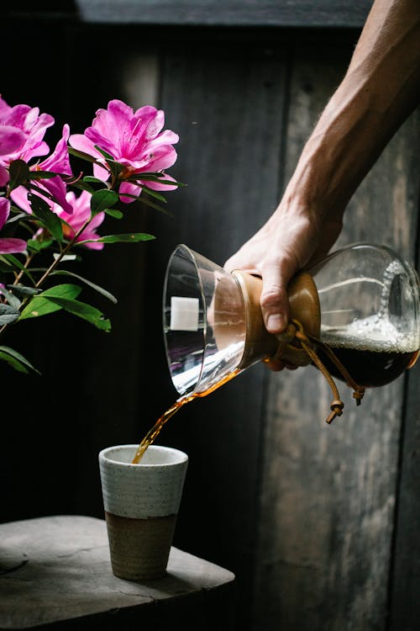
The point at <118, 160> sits 868 mm from the camera.
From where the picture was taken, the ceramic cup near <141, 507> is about 905 mm away.
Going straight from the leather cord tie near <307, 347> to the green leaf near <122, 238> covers 174 mm.
